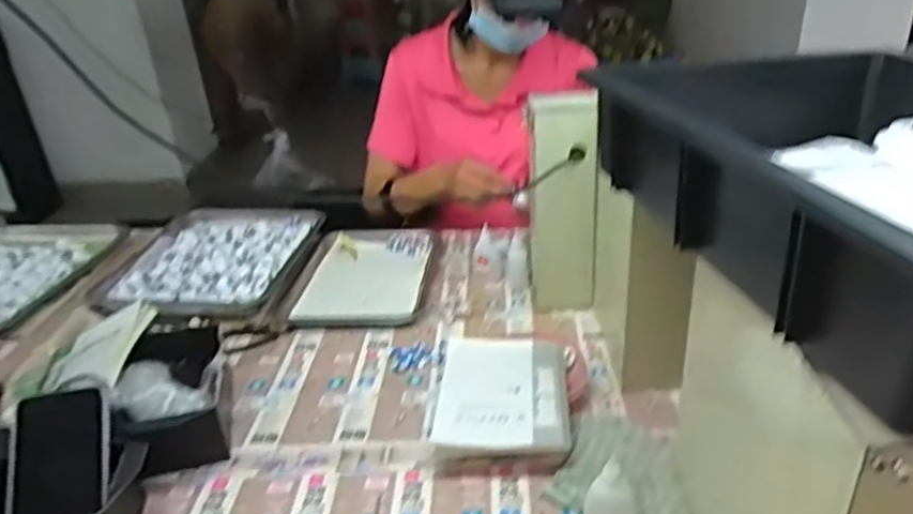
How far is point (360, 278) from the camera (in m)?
1.09
